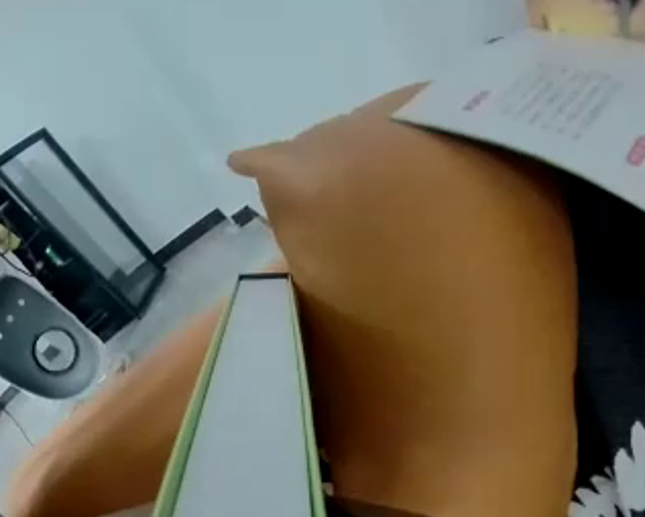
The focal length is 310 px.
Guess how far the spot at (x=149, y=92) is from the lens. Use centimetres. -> ~146.9 cm
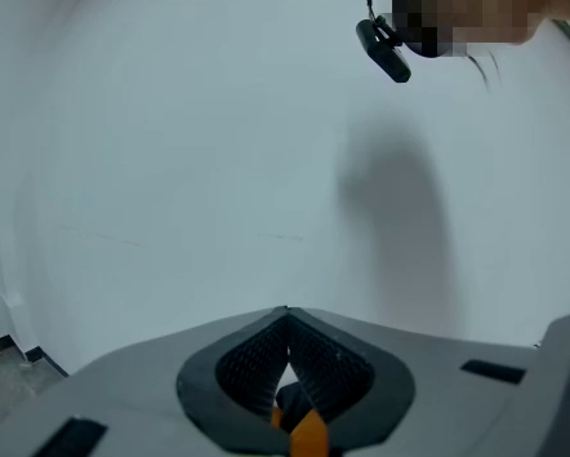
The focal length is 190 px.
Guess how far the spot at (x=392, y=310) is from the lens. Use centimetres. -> ~42.8 cm
